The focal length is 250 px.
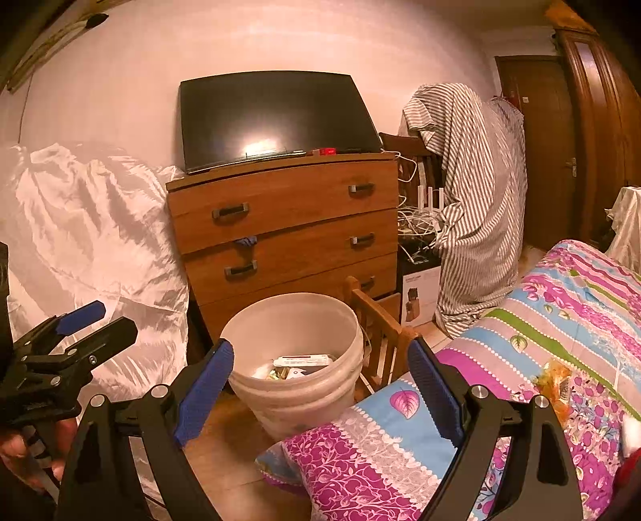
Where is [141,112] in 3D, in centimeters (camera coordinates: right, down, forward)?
(-74.5, -67.8, 65.4)

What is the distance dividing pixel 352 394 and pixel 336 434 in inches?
5.58

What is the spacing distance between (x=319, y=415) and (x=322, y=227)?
578 millimetres

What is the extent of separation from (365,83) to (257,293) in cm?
123.6

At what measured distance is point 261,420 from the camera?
1.217 ft

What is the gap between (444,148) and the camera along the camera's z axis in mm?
1160

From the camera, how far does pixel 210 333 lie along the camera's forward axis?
75.6cm

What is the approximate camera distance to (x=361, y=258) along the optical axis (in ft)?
2.93

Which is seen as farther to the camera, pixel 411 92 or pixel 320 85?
pixel 411 92

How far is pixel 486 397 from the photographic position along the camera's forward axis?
64 millimetres

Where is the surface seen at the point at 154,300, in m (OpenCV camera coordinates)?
(-0.469, 0.075, 0.582)

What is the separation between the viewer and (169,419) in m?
0.06

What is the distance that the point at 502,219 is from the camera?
44.38 inches

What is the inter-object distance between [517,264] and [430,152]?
3.113 feet

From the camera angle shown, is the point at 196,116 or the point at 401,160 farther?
the point at 401,160

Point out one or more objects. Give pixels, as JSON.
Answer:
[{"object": "crumpled orange wrapper", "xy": [554, 379]}]

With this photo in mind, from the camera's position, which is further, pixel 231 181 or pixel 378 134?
pixel 378 134

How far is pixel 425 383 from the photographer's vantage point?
0.302 ft
